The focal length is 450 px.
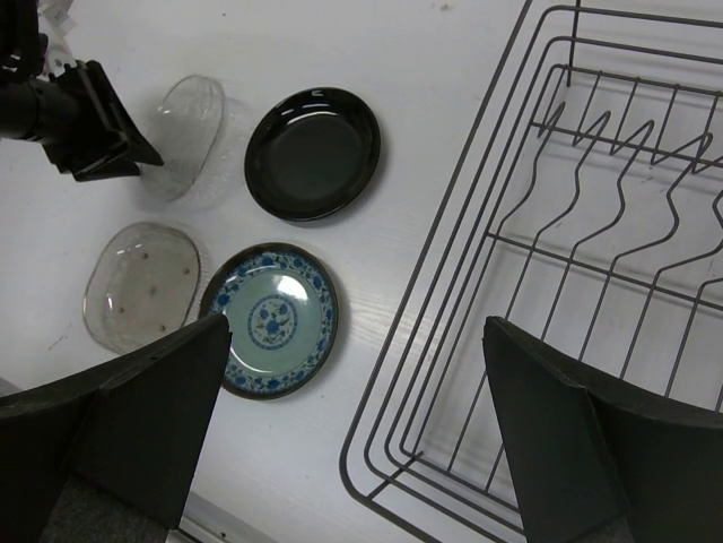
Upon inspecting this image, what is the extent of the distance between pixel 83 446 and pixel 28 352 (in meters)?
0.562

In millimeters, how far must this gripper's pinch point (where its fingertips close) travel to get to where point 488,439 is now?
256

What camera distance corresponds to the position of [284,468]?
0.394 metres

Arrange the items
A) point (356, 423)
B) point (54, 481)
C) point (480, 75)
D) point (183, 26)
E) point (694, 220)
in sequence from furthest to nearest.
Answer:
point (183, 26) > point (480, 75) > point (694, 220) > point (356, 423) > point (54, 481)

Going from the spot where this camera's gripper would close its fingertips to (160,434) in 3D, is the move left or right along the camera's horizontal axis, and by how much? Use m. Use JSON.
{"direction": "left", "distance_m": 0.043}

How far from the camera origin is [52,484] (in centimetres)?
6.8

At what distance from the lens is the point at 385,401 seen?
35.0cm

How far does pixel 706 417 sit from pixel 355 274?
36.1 cm

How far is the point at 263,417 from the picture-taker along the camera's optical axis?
16.19 inches

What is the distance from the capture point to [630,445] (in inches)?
2.51

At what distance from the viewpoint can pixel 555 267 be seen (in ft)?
1.219

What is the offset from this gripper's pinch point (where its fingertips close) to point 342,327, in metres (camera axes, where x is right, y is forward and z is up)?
(-0.020, 0.262, -0.036)

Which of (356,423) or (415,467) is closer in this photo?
(356,423)

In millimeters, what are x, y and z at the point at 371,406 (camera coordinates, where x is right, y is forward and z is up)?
(0, 387, -121)

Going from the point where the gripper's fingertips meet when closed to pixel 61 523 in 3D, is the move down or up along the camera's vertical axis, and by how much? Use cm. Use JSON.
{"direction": "down", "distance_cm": 2.3}

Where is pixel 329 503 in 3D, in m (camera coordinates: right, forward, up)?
(-0.036, 0.376, -0.201)

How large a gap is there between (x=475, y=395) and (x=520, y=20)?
0.364 meters

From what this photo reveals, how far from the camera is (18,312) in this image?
1.740 feet

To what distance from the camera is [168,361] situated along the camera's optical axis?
10.6 cm

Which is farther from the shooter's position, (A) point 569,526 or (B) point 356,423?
(B) point 356,423

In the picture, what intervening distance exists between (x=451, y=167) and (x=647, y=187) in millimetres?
166

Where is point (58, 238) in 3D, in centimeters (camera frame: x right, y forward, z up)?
(-38.7, 54.2, 3.7)

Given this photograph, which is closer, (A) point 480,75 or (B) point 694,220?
(B) point 694,220

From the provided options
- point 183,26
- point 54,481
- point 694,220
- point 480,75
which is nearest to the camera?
point 54,481

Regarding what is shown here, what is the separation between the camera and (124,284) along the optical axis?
1.620 feet

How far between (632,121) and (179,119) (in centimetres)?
48.7

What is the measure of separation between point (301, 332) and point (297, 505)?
0.492 ft
